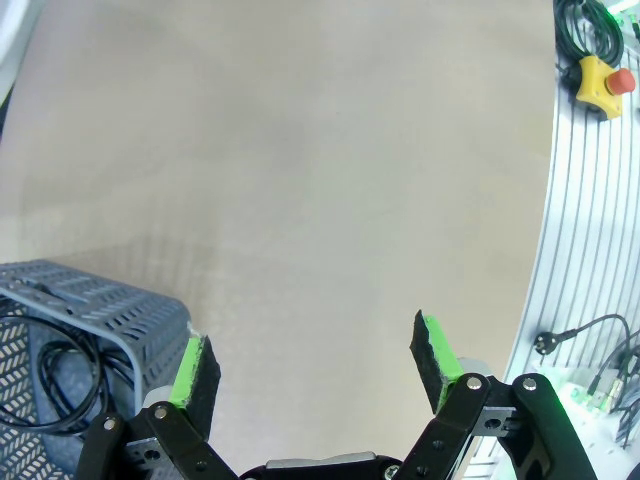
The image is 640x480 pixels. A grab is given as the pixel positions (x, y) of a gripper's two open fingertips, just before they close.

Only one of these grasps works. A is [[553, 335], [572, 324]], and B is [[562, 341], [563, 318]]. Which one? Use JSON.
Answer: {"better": "B", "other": "too_narrow"}

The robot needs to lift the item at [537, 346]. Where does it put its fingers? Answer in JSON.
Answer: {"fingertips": [[556, 316], [559, 346]]}

